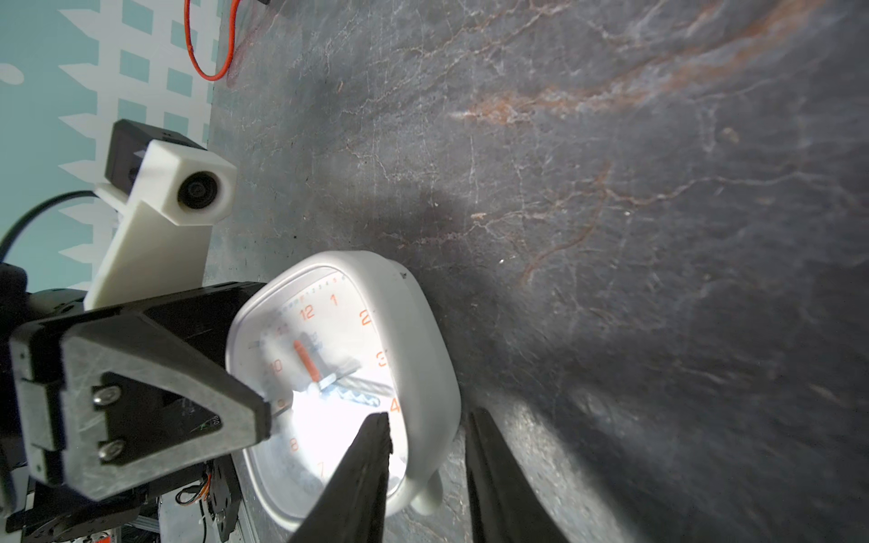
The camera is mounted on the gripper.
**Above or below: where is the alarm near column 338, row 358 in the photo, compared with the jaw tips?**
In the photo, the alarm near column 338, row 358 is above the jaw tips.

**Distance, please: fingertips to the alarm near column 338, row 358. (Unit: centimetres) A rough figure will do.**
I'd put it at 5 centimetres.

